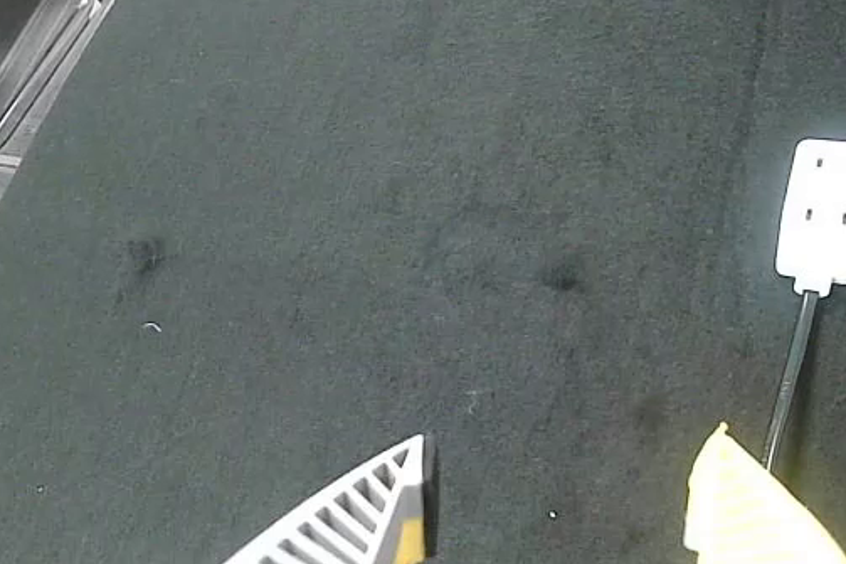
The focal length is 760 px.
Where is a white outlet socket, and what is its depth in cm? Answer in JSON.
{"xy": [831, 211], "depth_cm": 26.9}
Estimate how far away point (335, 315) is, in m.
0.339
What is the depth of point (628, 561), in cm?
26.5
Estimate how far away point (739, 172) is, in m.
0.306
